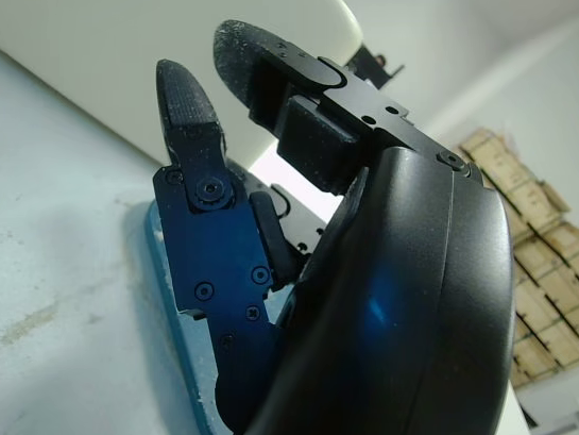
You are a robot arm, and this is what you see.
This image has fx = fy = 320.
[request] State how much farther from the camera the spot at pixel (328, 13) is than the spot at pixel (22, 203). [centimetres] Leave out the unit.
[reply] 3.5
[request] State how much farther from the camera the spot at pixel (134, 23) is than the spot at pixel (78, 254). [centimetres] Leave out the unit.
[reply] 3.8
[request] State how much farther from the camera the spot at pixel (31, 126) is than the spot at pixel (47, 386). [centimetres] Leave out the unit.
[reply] 7.3
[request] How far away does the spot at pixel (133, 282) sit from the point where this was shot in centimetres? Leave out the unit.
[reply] 17.6
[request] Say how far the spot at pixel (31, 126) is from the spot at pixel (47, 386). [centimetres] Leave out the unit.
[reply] 15.6
